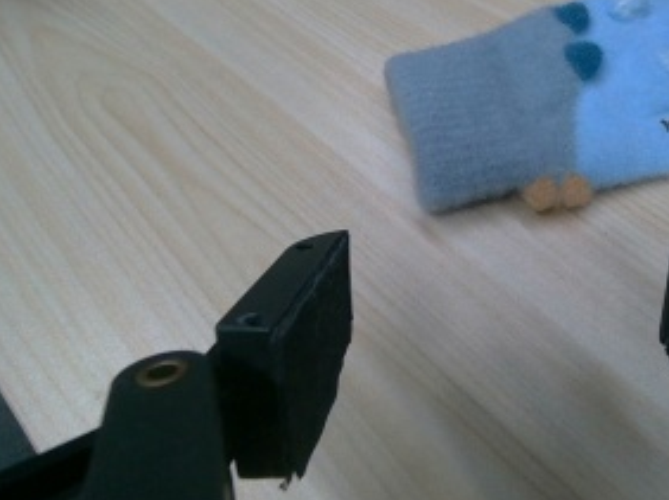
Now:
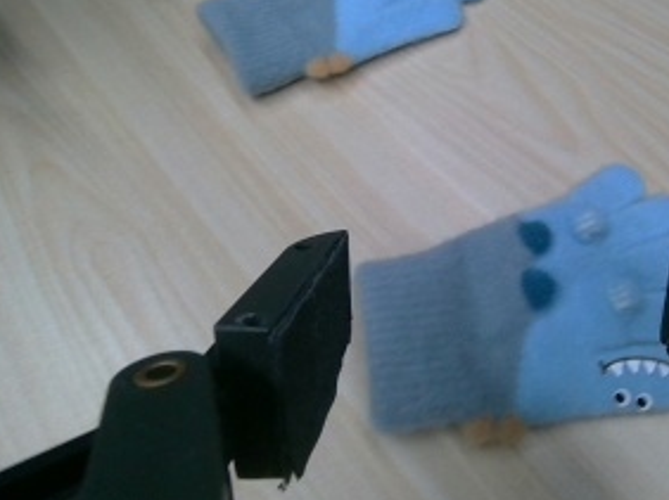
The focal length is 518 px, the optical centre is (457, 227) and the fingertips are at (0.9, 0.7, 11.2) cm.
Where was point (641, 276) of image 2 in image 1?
out of view
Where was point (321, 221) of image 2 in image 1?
[343, 48]
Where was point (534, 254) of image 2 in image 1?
[575, 33]
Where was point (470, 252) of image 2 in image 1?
[505, 40]
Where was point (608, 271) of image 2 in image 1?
[656, 41]
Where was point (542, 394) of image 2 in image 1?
[605, 152]
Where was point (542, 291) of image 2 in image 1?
[589, 60]
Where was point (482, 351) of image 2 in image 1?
[532, 121]
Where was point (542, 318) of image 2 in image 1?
[591, 88]
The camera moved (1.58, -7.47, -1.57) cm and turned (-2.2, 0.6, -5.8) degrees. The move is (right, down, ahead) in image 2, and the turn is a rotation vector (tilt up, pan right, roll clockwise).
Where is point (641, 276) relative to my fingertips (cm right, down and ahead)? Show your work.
Match in image 1: out of view, so can't triangulate
Estimated depth ~ 18.0 cm
Right of the camera = (x - centre x) * depth / focal length = (641 - 457) * 18.0 / 518 = 6.4 cm
Down from the camera = (y - centre y) * depth / focal length = (276 - 227) * 18.0 / 518 = 1.7 cm
Offset = (right, down, depth) - fingertips = (6.4, 1.7, 18.0) - (0.9, 0.7, 11.2) = (5.5, 1.0, 6.8) cm
Would closing now pinch that exact spot? no
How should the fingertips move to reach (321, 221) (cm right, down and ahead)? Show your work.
Match in image 1: (343, 48)
Lens distortion: small
With the camera's turn undone = (343, 48) rotated by (2.2, -0.6, 5.8) degrees = (356, 14)
Shift in y = 14 - 221 = -207 px
Pixels from centre = 14 - 227 = -213 px
Depth = (focal length * move down - pixels from centre * move ahead) / shift = (518 * (-7.47) - (-213) * (-1.57)) / (-207) = (-3869.46 - 334.41) / (-207) = -4203.87 / (-207) = 20.3 cm
Right of the camera = (x - centre x) * depth / focal length = (321 - 457) * 20.3 / 518 = -5.3 cm
Down from the camera = (y - centre y) * depth / focal length = (221 - 227) * 20.3 / 518 = -0.2 cm
Offset = (right, down, depth) - fingertips = (-5.3, -0.2, 20.3) - (0.9, 0.7, 11.2) = (-6.2, -0.9, 9.1) cm
Would closing now pinch that exact spot? no
